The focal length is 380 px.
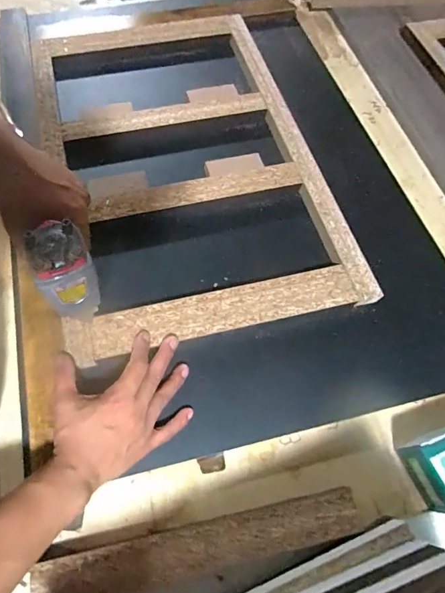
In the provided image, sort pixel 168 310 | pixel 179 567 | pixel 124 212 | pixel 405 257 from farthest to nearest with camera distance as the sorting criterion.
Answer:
pixel 405 257, pixel 124 212, pixel 168 310, pixel 179 567

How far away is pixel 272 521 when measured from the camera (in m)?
0.391

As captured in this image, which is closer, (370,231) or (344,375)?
(344,375)

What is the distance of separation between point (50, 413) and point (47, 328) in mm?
92

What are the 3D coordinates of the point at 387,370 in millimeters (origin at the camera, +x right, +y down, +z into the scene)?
(181, 82, 471)

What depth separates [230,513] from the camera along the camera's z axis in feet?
1.292

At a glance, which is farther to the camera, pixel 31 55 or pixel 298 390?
pixel 31 55

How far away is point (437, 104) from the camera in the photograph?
26.62 inches

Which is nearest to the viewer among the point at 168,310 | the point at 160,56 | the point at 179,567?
the point at 179,567

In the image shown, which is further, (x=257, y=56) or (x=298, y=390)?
(x=257, y=56)

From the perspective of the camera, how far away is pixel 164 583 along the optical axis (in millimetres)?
353

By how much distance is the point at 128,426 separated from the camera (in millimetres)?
362

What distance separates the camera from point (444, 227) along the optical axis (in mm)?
588

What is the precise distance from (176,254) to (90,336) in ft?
0.520

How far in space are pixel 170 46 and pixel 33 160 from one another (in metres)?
0.473

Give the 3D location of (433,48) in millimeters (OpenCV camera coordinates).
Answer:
(362, -439, 714)

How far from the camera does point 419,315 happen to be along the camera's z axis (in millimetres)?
506

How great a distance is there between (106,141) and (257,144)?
0.731 feet

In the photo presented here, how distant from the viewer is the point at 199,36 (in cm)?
65.2

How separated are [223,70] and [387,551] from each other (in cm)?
68.2

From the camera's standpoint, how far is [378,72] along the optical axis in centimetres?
70.3

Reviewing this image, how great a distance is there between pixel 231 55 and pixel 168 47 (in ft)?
0.357

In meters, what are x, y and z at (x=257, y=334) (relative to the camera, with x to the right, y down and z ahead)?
(0.036, 0.043, 0.464)
